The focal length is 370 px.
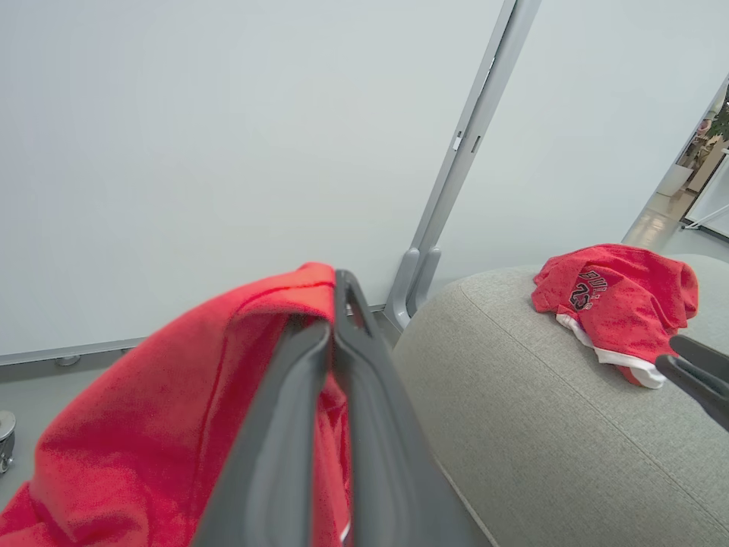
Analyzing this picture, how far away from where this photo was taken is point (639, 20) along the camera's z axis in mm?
812

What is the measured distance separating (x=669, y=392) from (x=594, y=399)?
83 millimetres

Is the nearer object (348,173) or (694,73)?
(348,173)

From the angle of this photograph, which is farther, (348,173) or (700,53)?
(700,53)

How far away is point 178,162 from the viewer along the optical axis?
47.6 centimetres

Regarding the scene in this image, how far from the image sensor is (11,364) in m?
0.498

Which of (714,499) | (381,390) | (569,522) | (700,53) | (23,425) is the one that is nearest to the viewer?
(381,390)

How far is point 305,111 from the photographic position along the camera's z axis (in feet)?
1.763

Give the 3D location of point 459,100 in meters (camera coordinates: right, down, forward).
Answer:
(0.175, -0.319, 0.692)

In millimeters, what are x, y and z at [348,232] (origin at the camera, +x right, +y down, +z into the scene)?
(-30, -81, 721)

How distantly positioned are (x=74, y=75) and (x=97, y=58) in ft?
0.108

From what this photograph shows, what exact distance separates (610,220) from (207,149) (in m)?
1.294

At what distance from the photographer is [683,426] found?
39.2 centimetres

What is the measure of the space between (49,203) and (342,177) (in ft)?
1.419

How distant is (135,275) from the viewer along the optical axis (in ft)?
1.742

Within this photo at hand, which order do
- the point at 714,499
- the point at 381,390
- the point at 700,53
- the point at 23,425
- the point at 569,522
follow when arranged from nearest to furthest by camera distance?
the point at 381,390 → the point at 714,499 → the point at 569,522 → the point at 23,425 → the point at 700,53

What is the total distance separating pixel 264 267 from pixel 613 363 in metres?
0.513

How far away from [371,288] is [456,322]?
0.333 metres

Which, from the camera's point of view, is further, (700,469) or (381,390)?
(700,469)

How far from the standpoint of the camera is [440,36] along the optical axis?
591mm

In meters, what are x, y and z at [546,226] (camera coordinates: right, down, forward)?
(0.506, -0.134, 1.092)

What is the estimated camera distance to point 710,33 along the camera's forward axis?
98.3cm

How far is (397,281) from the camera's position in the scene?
2.880 ft
